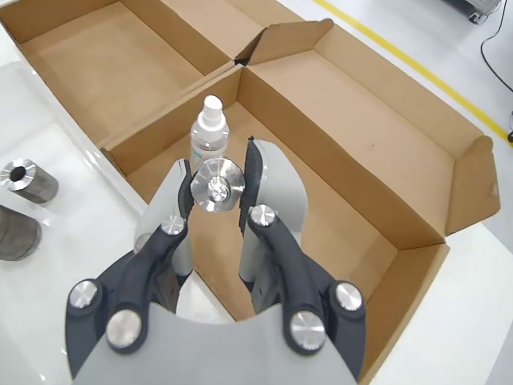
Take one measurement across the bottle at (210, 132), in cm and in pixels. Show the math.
Physical span: about 3.8 cm
Opposite edges: (190, 132), (229, 132)
Span in the image = 229 - 190 = 39 px
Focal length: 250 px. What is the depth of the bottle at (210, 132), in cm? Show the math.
Depth = focal length * physical span / span in the image = 250 * 3.8 / 39 = 24.4 cm
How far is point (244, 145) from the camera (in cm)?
35.3
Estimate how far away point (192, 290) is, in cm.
26.7
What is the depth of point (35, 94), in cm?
29.8
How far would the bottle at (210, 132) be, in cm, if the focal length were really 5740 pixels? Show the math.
Depth = focal length * physical span / span in the image = 5740 * 3.8 / 39 = 559.3 cm
